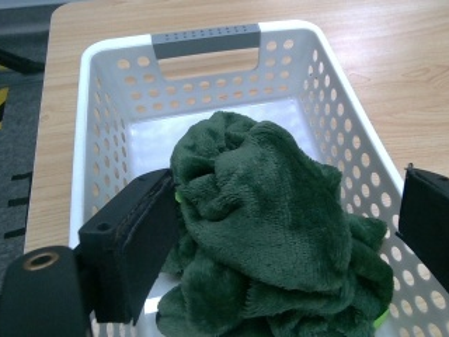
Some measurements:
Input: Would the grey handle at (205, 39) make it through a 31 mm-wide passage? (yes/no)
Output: Yes.
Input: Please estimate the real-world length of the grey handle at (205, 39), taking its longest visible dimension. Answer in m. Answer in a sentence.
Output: From one end to the other, the grey handle at (205, 39) is roughly 0.078 m.
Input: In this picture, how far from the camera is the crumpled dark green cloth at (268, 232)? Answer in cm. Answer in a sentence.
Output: Measured from the camera, the crumpled dark green cloth at (268, 232) is 13.5 cm away.
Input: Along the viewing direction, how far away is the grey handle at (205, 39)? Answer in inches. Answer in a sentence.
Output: The camera sees the grey handle at (205, 39) at a depth of 8.7 in.
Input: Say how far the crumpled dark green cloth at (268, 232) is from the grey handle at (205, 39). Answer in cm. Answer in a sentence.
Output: The Euclidean distance from the crumpled dark green cloth at (268, 232) to the grey handle at (205, 39) measures 15.5 cm.
